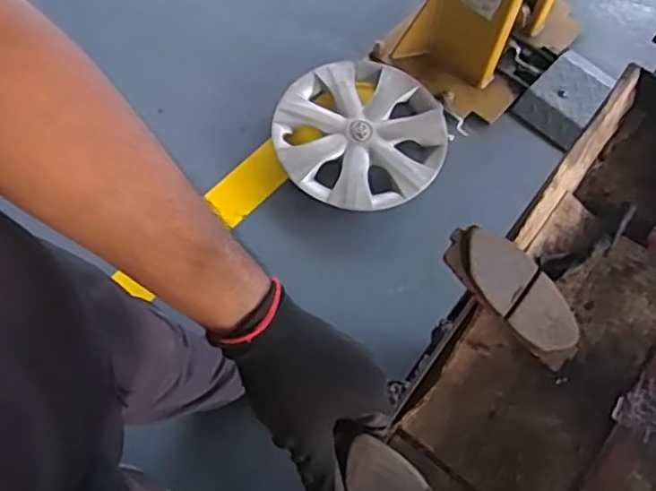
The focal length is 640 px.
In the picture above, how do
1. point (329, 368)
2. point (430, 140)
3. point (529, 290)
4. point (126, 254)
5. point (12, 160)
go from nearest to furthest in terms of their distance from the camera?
point (12, 160)
point (126, 254)
point (329, 368)
point (529, 290)
point (430, 140)

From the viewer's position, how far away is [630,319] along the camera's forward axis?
1.788 feet

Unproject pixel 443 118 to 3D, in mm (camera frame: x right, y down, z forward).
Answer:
(284, -313, 1577)

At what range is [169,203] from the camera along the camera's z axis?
35.9cm

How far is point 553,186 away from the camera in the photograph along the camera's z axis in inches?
21.28

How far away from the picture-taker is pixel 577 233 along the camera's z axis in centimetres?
57.3

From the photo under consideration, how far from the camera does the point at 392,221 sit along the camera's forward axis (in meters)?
1.450

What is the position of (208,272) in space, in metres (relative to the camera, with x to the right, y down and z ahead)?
(-0.068, 0.016, 0.366)

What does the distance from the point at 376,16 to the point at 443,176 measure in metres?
0.525

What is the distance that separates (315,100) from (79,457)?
127.3 centimetres

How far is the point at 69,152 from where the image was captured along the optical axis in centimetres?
33.2

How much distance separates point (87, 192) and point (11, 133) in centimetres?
4.6

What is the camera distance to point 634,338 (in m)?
0.537

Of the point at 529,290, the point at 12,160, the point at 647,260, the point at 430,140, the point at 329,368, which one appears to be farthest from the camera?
the point at 430,140

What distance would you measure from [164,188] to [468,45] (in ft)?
4.642

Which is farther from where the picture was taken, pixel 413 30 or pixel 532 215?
pixel 413 30

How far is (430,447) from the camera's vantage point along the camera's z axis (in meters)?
0.485

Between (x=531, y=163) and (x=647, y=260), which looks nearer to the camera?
(x=647, y=260)

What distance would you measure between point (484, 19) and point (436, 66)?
18.1 centimetres

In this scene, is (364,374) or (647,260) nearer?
(364,374)

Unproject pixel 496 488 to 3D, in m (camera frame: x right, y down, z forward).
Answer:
(0.127, 0.183, 0.480)

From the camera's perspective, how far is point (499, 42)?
1561 millimetres

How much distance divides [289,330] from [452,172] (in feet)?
3.993
